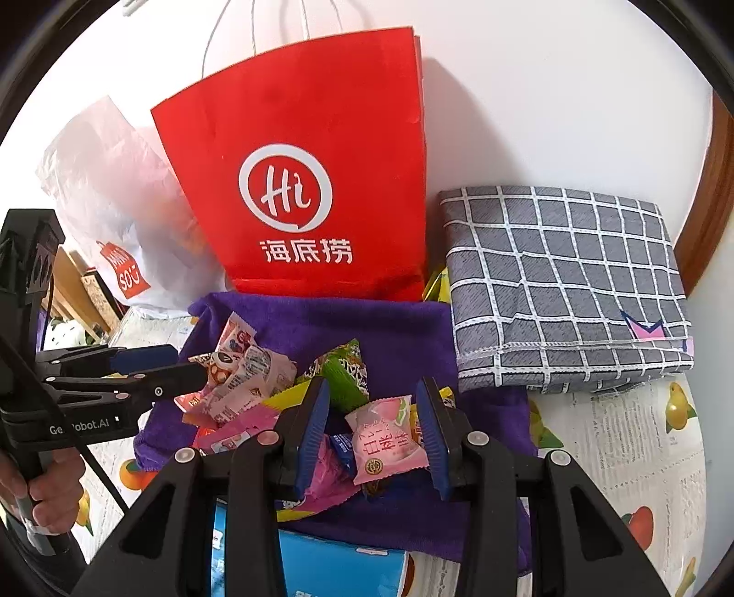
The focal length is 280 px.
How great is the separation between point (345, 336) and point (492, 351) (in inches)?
5.80

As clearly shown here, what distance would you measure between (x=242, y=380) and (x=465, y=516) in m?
0.20

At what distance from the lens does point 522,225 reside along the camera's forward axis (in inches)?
10.73

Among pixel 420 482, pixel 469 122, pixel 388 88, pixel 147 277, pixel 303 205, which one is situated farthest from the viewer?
pixel 147 277

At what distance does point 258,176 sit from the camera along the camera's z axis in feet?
0.64

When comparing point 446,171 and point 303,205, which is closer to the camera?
point 303,205

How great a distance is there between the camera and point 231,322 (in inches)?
10.84

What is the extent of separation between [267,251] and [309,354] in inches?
4.44

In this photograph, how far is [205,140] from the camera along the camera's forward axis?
0.553ft

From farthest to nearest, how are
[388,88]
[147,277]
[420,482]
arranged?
[147,277], [420,482], [388,88]

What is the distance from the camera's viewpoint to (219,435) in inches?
6.31

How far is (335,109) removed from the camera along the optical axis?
0.15m

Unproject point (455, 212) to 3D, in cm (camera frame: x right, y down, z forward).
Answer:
(9.0, -11.0, 28.7)

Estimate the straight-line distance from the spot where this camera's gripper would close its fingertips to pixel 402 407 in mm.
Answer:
76

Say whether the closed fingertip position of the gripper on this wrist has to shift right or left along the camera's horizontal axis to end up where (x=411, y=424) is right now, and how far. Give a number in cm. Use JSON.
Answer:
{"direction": "right", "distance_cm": 2.5}

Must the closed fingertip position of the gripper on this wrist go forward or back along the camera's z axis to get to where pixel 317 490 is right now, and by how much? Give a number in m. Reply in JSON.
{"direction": "forward", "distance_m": 0.028}

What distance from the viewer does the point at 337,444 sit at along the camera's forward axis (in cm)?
17.8

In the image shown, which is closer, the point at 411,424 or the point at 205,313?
the point at 411,424

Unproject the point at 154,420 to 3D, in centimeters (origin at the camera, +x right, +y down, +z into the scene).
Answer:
(-22.0, 10.8, 20.5)

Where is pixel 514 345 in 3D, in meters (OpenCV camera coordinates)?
(0.111, 0.026, 0.201)

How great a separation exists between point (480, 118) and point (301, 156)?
0.20 m

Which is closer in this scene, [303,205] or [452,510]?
[452,510]

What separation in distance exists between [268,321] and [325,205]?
0.16 meters

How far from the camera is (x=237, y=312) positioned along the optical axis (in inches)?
12.19

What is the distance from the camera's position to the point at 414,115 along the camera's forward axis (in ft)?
0.50

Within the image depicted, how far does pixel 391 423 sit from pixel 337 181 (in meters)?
0.18

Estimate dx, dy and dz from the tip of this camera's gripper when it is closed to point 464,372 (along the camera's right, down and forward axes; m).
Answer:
(0.071, 0.011, 0.082)
